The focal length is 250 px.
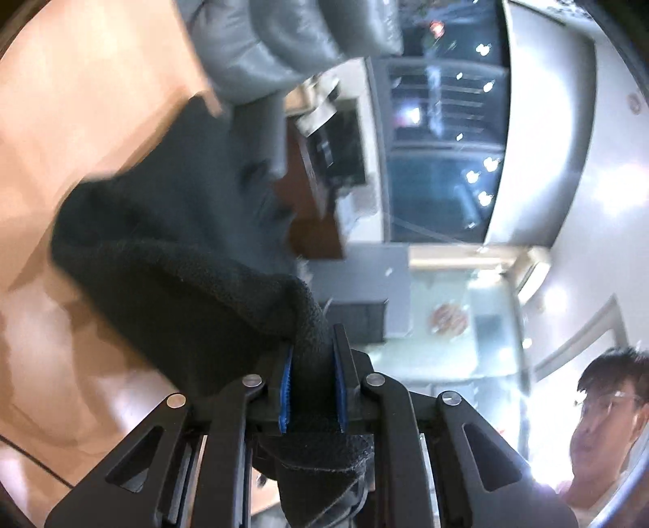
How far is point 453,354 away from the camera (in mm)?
2121

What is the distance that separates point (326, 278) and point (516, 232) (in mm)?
2136

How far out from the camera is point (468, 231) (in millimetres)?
2239

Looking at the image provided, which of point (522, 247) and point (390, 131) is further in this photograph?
point (522, 247)

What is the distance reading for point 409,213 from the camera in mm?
2152

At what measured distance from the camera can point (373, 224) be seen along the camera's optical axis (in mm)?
2301

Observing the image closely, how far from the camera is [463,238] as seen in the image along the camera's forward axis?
91.45 inches

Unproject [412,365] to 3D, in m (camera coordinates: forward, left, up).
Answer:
(2.124, -0.917, -0.895)

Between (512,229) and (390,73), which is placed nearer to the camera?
(390,73)

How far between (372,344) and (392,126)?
1.727 meters

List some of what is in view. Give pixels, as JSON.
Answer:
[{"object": "wooden table", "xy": [81, 102]}, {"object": "black fleece garment", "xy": [170, 260]}]

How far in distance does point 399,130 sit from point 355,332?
61.42 inches

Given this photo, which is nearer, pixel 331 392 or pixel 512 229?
pixel 331 392

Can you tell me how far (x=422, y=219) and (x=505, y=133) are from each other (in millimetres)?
1169

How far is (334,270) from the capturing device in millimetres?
2409

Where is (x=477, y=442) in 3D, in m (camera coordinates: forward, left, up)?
(0.044, -0.043, -0.045)

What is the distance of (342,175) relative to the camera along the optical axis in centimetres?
150.3

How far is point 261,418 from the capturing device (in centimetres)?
6.1
